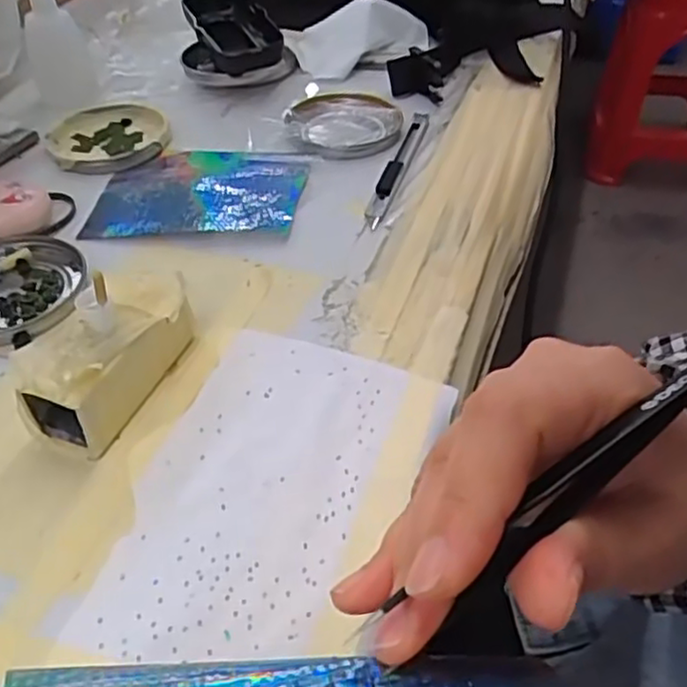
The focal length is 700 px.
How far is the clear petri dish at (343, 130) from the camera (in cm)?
47.6
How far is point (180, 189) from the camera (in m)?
0.42
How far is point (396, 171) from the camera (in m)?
0.43
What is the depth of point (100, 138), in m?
0.47
